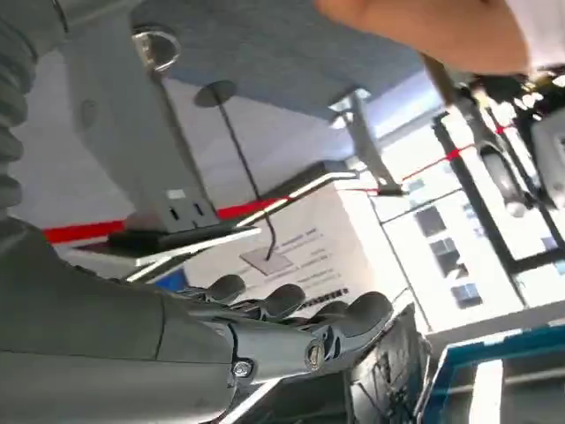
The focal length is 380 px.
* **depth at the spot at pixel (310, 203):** 567.5 cm
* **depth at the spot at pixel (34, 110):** 181.4 cm
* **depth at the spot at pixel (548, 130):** 148.1 cm
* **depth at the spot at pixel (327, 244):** 546.7 cm
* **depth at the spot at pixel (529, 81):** 160.0 cm
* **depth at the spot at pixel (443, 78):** 203.4 cm
